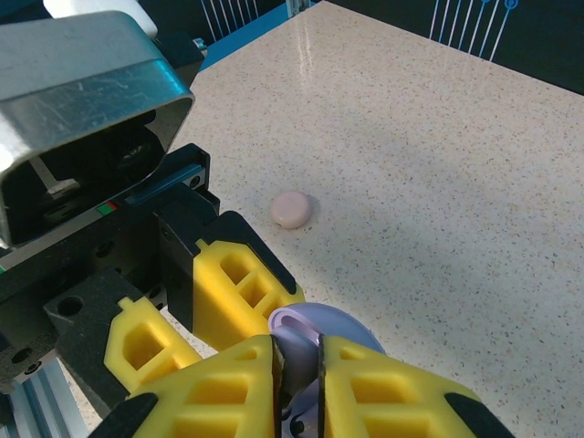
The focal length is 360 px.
Using the camera axes x forward, y right, z up, what are the x, y, z coordinates of the open lid in centimeters? Answer: (10.7, 1.9, -3.3)
